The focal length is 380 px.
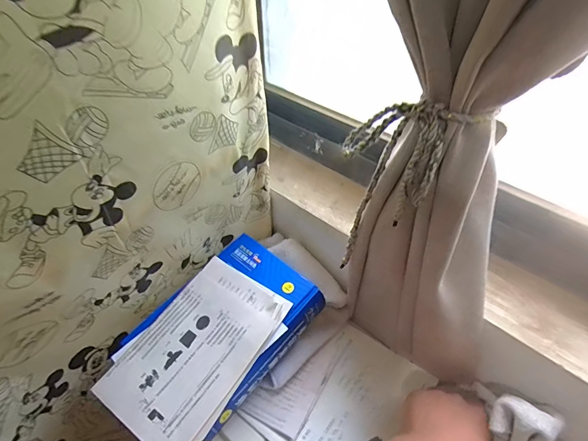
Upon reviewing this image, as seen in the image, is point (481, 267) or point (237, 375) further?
point (237, 375)

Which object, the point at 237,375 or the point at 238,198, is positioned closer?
the point at 237,375

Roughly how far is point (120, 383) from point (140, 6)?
38.8cm

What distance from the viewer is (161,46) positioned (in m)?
0.308

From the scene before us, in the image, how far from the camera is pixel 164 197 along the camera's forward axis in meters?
0.394

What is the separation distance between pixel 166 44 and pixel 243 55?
9.5cm

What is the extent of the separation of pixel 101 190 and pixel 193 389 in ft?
0.804

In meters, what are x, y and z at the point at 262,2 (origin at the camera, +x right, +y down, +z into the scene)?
(-0.045, -0.308, 0.534)

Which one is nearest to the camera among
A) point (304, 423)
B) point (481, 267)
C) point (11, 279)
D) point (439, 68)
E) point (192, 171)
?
point (439, 68)

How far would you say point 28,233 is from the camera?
0.997 feet

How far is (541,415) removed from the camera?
0.367 m

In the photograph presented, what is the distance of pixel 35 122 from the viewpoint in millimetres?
259

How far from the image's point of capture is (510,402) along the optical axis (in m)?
0.384

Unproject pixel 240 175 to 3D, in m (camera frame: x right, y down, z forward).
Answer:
(-0.068, -0.057, 0.477)

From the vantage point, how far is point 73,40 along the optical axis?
0.259 meters

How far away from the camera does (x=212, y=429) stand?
0.430 meters

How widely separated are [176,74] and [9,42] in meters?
0.130

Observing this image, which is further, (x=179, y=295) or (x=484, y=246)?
(x=179, y=295)

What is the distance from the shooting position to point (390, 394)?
48.6 centimetres

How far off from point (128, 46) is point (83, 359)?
380 millimetres

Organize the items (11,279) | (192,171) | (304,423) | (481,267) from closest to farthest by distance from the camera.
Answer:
(11,279) → (481,267) → (192,171) → (304,423)

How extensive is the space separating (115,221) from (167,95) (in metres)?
0.129

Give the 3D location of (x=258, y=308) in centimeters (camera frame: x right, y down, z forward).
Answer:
(-4.5, 11.3, 48.2)
